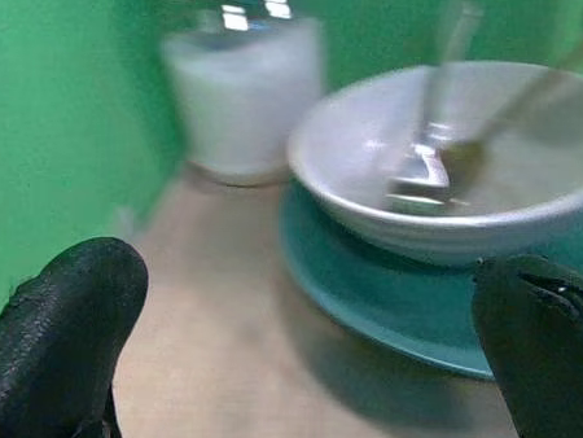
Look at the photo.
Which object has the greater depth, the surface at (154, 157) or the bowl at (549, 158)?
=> The surface at (154, 157).
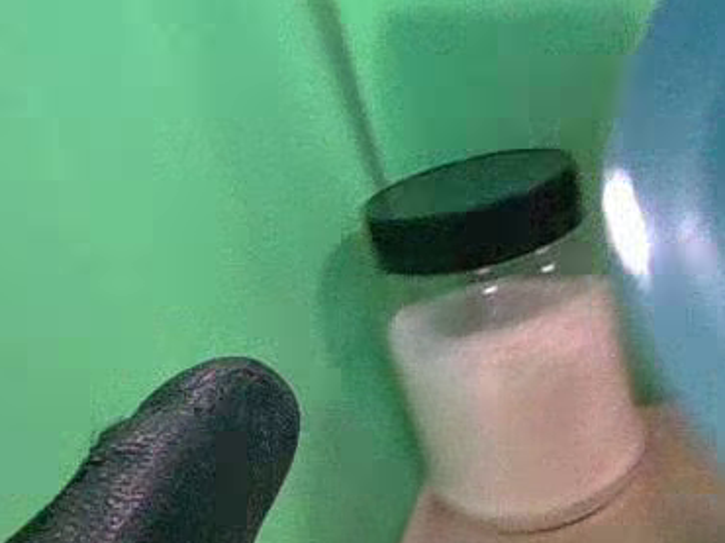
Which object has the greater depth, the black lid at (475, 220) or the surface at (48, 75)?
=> The black lid at (475, 220).
